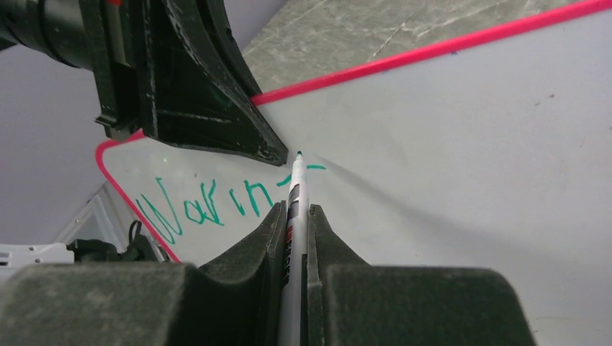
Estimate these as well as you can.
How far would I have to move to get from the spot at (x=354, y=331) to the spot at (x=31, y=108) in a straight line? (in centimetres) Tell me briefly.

Measured in 3D, the distance from the spot at (x=354, y=331) to the spot at (x=31, y=108) is 69.3 cm.

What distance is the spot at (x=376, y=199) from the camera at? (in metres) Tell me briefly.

Looking through the camera, the spot at (x=376, y=199) is about 0.213 m away.

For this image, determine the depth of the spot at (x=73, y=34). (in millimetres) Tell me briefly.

The range from the camera to the spot at (x=73, y=34) is 159 mm.

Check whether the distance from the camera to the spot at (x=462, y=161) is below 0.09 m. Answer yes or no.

No.

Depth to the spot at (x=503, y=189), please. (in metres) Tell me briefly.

The spot at (x=503, y=189) lies at roughly 0.188 m from the camera.

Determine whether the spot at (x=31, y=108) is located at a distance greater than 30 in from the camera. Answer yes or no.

No.

